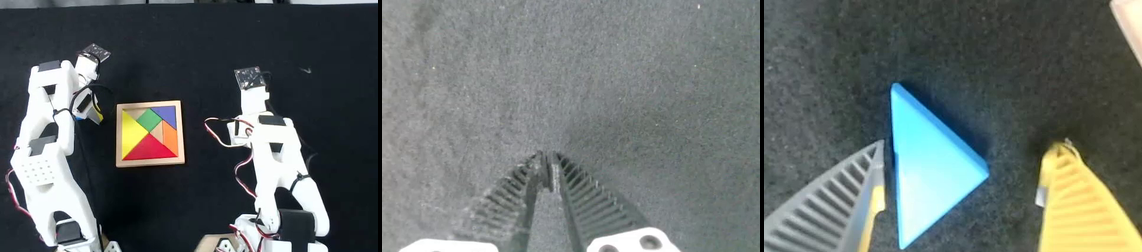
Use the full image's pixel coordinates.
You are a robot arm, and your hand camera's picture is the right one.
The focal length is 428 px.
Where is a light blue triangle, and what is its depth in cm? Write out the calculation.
Location: (926, 165)
Edge pixels: (894, 166), (984, 161)
Span in the image = sqrt((984 - 894)^2 + (166 - 161)^2) = 90 px
Physical span: about 2.4 cm
Depth = focal length * physical span / span in the image = 428 * 2.4 / 90 = 11.4 cm
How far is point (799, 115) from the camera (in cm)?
11.7
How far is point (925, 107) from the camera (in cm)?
11.3
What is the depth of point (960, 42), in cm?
10.7
